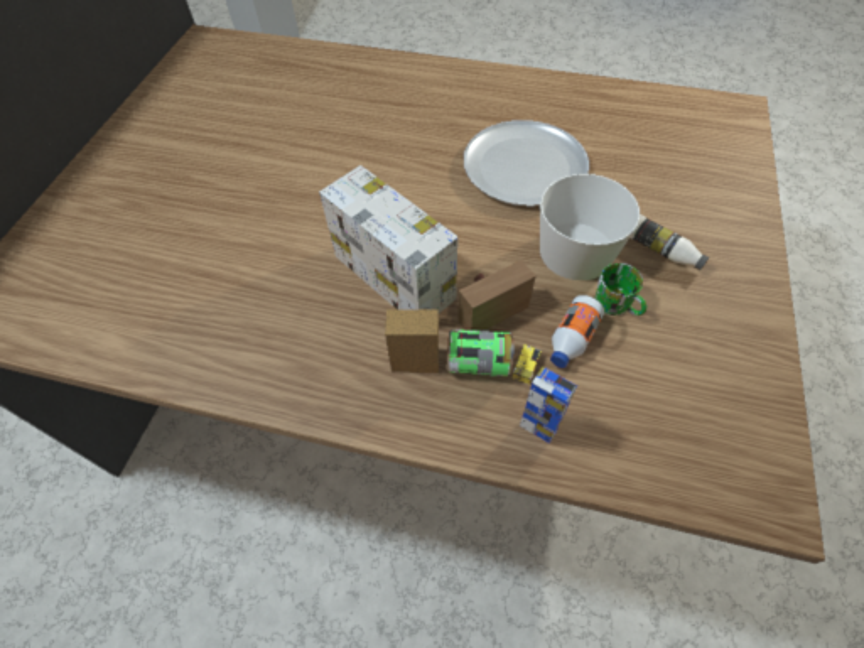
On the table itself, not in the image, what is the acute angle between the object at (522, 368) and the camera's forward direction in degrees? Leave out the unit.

24

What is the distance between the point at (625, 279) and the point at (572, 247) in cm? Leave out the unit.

13.3

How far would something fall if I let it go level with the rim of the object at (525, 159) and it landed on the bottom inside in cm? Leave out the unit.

2.0

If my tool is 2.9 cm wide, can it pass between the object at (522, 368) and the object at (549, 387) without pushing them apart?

Yes

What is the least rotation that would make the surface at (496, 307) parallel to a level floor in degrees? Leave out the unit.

90

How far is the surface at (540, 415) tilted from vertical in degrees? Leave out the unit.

0

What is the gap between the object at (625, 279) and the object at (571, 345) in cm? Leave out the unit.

2.3

